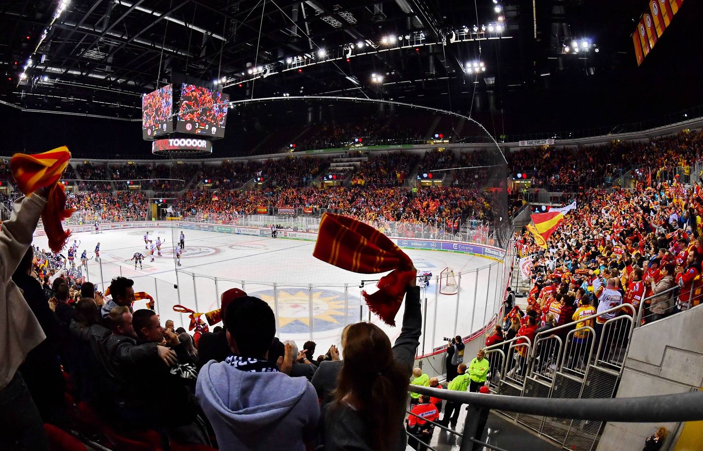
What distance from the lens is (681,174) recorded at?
61.5 feet

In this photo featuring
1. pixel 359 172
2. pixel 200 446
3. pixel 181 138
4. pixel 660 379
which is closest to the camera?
pixel 200 446

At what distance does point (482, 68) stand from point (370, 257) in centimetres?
2506

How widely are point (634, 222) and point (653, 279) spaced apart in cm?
896

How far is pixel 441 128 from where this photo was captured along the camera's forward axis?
14567mm

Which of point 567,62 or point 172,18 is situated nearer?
point 172,18

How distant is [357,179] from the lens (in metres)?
14.1

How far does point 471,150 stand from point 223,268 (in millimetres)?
11150

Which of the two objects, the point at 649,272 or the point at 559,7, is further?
the point at 559,7

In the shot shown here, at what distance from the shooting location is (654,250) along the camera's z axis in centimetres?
969

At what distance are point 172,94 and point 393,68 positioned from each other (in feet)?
43.5

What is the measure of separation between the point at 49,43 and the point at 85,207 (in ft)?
64.0

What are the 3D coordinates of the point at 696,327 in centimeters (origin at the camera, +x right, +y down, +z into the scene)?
(440, 130, 528)

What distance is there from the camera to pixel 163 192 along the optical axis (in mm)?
42636

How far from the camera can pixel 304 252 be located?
1564 cm

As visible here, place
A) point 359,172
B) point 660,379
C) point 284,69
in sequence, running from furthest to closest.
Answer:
point 284,69 > point 359,172 > point 660,379

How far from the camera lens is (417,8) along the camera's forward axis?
15924mm

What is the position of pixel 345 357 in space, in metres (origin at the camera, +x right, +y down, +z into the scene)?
(-0.02, 0.45, 1.42)

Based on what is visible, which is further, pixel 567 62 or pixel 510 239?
pixel 567 62

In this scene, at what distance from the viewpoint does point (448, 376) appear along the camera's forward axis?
8.34 m

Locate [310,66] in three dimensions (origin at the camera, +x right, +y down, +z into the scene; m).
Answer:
(-2.41, -9.32, 23.97)

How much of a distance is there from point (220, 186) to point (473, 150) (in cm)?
1141

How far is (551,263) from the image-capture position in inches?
599
